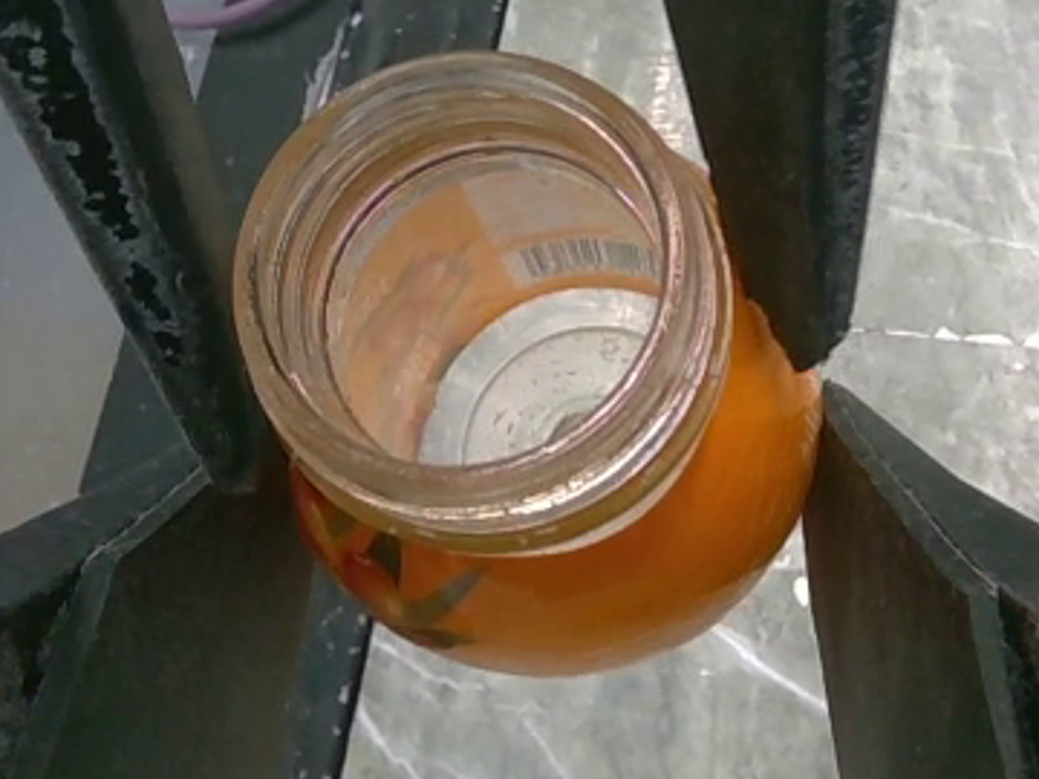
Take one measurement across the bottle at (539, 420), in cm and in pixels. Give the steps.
Real span ≈ 5.9 cm
Endpoints: (357, 88), (664, 647)
Span in pixels = √((664 - 357)² + (647 - 88)²) = 638 px
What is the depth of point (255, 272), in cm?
9.0
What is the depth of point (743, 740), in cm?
32.9
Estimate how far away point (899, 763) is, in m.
0.094
